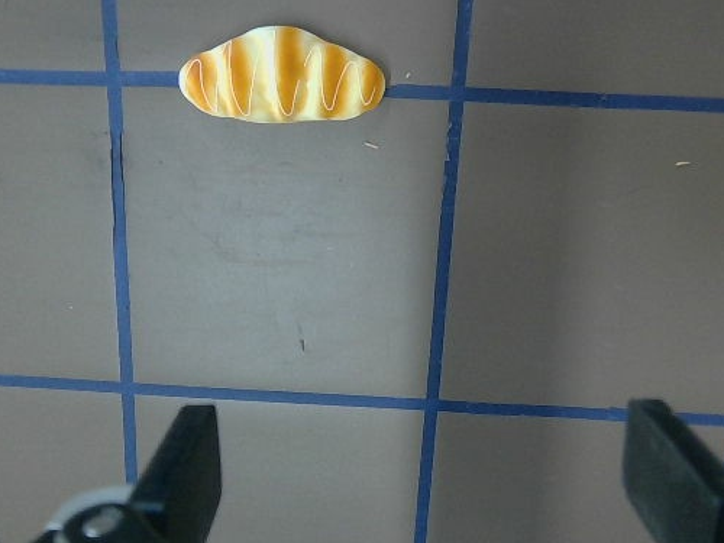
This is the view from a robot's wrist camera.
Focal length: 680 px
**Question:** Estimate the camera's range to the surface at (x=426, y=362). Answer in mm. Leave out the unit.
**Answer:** 527

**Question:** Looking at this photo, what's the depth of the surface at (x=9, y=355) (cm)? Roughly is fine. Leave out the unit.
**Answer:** 54

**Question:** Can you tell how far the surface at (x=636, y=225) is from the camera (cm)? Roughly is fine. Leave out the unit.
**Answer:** 49

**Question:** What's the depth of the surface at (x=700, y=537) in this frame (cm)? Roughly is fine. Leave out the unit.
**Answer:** 11

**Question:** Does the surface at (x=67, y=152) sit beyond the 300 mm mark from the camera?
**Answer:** yep

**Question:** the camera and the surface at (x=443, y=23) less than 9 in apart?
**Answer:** nope

